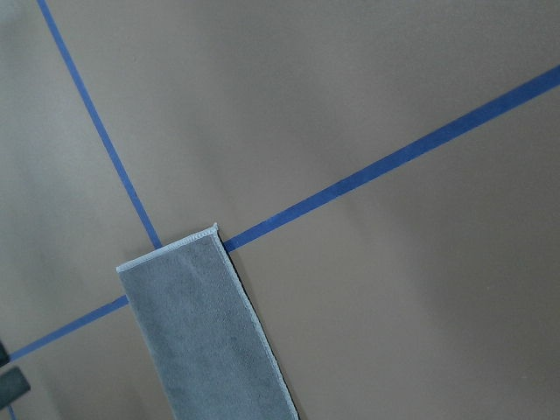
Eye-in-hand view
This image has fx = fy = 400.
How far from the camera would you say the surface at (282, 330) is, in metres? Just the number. 0.342
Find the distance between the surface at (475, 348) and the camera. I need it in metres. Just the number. 0.275
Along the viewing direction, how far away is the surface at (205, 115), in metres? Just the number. 0.340
